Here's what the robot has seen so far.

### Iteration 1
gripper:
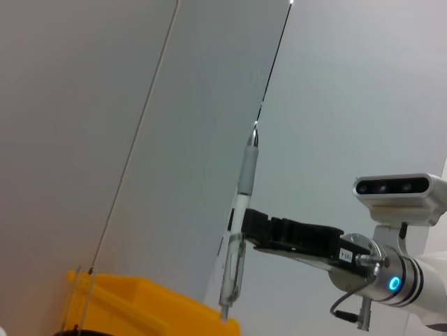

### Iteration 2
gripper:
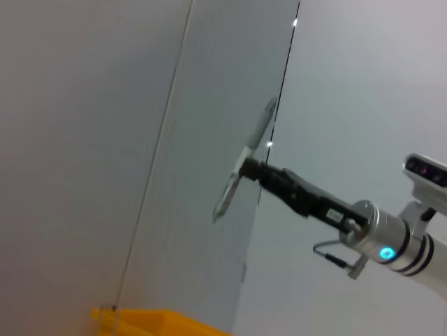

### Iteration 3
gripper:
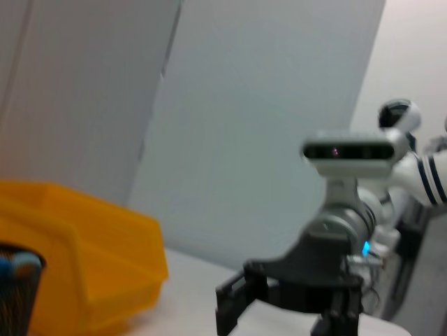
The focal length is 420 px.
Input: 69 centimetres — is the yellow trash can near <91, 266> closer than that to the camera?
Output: Yep
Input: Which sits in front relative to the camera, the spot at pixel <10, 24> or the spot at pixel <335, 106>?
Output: The spot at pixel <10, 24>
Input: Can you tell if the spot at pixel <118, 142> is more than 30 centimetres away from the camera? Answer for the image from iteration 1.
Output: Yep
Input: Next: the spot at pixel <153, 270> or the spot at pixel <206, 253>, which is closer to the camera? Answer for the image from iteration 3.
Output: The spot at pixel <153, 270>
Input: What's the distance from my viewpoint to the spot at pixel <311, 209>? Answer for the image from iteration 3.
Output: 83.6 centimetres
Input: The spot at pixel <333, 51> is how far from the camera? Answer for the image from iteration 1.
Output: 97.3 centimetres
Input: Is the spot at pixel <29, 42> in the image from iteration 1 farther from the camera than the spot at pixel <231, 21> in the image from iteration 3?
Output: Nope
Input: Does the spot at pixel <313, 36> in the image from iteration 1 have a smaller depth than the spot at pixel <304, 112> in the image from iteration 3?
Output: Nope
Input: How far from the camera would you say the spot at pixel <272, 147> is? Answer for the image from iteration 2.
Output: 100.7 centimetres
